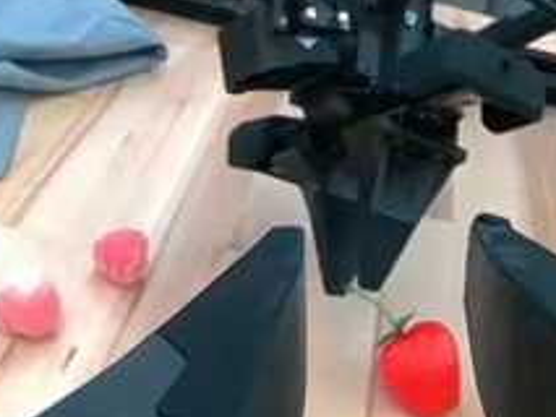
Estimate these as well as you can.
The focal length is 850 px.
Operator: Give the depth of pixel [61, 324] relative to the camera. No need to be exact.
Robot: 42 cm
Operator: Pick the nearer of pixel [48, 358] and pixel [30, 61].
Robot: Pixel [48, 358]
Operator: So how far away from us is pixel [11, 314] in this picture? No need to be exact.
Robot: 40 cm
